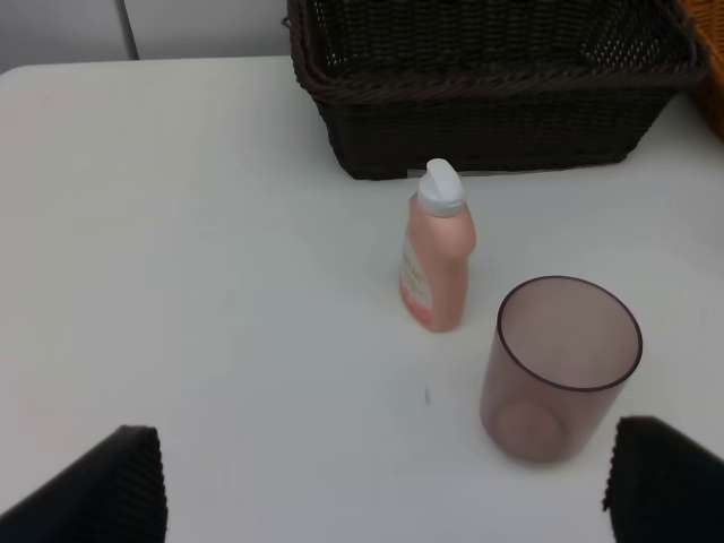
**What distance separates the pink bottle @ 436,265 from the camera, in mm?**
The depth is 418 mm.

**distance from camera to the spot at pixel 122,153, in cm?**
The depth is 57.9 cm.

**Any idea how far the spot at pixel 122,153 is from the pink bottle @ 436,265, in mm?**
Roughly 307 mm.

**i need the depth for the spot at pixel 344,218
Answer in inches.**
The spot at pixel 344,218 sits about 20.9 in away.

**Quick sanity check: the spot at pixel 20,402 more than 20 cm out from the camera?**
Yes.

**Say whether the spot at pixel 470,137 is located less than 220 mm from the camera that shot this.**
No.

